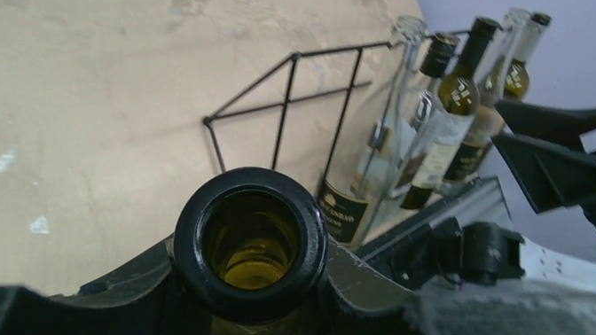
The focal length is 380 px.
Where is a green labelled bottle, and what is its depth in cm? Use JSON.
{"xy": [465, 163], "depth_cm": 60.3}
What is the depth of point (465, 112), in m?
0.51
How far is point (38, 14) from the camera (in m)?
0.40
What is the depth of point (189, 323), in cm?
8.7
